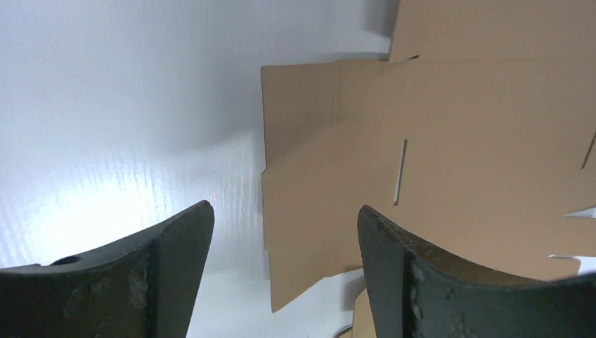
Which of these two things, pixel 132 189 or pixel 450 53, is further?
pixel 450 53

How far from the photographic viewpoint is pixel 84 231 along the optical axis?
187mm

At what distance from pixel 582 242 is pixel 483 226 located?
201mm

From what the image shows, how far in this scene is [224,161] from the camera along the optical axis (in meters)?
0.202

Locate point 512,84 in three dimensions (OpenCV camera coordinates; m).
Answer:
(0.189, -0.076, 0.262)

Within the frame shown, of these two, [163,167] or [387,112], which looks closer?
[163,167]

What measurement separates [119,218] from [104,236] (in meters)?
0.015

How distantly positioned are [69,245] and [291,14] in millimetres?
198

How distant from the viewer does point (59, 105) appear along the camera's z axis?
16.1 centimetres

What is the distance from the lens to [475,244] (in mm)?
321

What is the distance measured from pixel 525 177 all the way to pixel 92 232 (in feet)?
1.269

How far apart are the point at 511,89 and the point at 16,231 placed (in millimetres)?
378

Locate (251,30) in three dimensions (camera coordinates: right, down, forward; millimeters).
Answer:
(-27, -83, 180)

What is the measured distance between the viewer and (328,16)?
19.2 centimetres

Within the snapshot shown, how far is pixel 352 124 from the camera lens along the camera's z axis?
0.223 metres

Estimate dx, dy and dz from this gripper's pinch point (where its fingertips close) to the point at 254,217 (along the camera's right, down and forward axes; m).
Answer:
(-0.026, 0.017, 0.074)

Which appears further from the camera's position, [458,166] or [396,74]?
[458,166]

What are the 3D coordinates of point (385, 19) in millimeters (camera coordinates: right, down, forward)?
(60, -103, 205)

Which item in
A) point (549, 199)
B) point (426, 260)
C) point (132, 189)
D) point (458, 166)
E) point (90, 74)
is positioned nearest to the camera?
point (426, 260)

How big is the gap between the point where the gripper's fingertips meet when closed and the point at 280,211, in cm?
8.0

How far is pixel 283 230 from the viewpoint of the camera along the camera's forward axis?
0.235 metres

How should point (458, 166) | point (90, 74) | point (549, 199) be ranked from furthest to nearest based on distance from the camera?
point (549, 199), point (458, 166), point (90, 74)

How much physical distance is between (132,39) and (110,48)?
0.040 ft

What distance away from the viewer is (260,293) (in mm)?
248

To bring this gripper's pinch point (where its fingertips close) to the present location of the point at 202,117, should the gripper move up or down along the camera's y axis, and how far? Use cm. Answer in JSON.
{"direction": "up", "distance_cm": 5.1}

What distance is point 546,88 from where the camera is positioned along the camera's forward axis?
0.912 ft

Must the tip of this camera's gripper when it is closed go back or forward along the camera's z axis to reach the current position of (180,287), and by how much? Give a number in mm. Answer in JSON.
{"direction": "back", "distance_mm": 43}
